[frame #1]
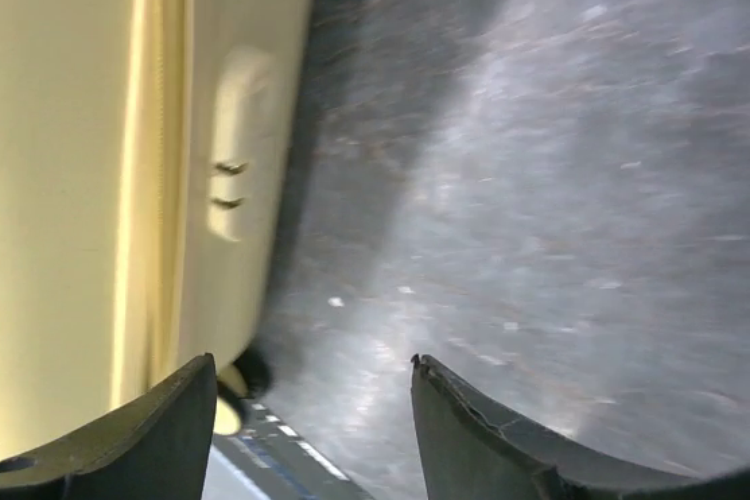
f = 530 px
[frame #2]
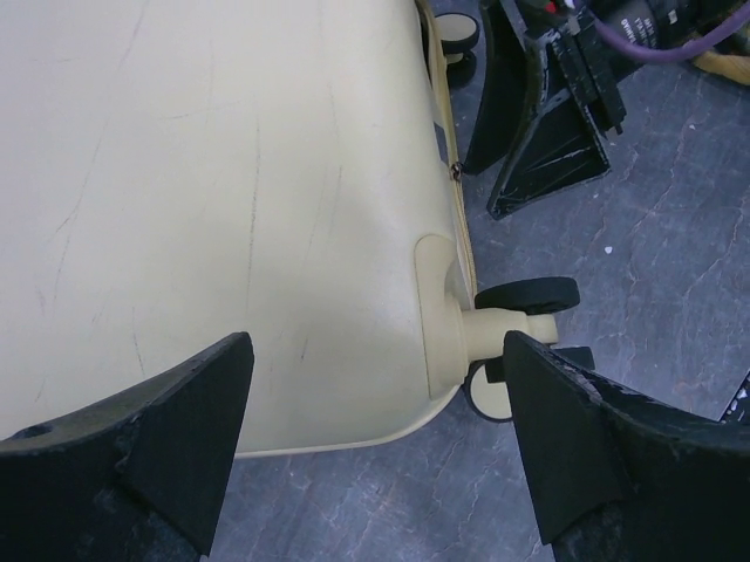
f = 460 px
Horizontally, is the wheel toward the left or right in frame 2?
Right
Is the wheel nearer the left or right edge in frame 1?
Left
